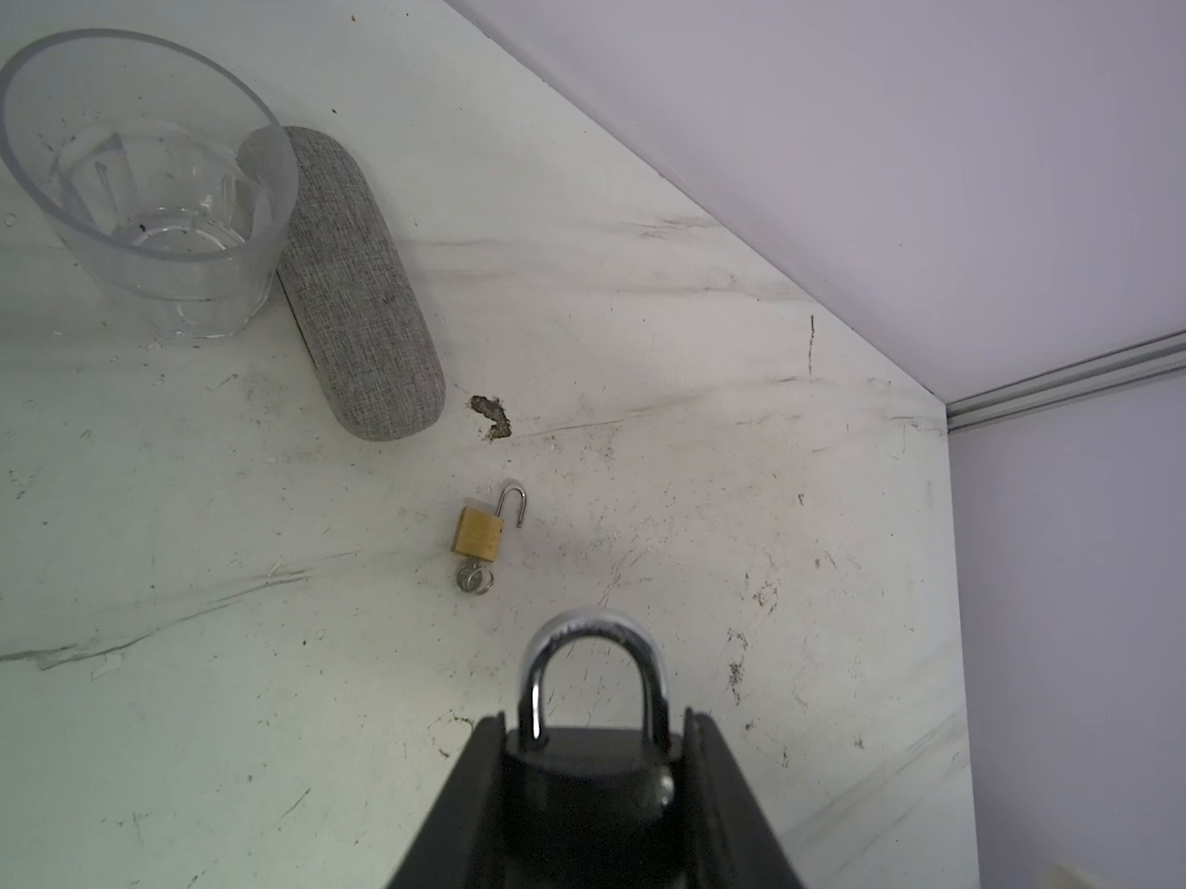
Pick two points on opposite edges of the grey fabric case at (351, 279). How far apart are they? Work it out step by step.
Real span: about 5.9 cm
Opposite edges: (290, 304), (400, 260)
Span in the image = sqrt((400 - 290)^2 + (304 - 260)^2) = 118 px
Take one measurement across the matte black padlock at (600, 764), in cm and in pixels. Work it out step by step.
Real span: about 2.8 cm
Opposite edges: (502, 768), (682, 762)
Span in the image = sqrt((682 - 502)^2 + (768 - 762)^2) = 180 px
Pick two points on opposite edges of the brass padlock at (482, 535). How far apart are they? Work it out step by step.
Real span: about 6.5 cm
Opposite edges: (458, 584), (511, 480)
Span in the image = sqrt((511 - 458)^2 + (584 - 480)^2) = 117 px
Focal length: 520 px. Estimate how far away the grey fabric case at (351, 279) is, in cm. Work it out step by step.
Distance = focal length * real span / span in the image = 520 * 5.9 / 118 = 26.0 cm
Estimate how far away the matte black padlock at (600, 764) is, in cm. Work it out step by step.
Distance = focal length * real span / span in the image = 520 * 2.8 / 180 = 8.1 cm
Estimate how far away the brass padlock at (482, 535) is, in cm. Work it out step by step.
Distance = focal length * real span / span in the image = 520 * 6.5 / 117 = 28.9 cm
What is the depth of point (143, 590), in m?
0.223
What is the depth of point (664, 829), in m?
0.079
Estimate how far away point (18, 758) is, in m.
0.194
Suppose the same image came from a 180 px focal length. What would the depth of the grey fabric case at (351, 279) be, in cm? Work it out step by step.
Distance = focal length * real span / span in the image = 180 * 5.9 / 118 = 9.0 cm
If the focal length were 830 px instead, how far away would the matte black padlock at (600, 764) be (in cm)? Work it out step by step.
Distance = focal length * real span / span in the image = 830 * 2.8 / 180 = 12.9 cm
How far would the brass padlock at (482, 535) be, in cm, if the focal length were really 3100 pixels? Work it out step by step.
Distance = focal length * real span / span in the image = 3100 * 6.5 / 117 = 172.2 cm
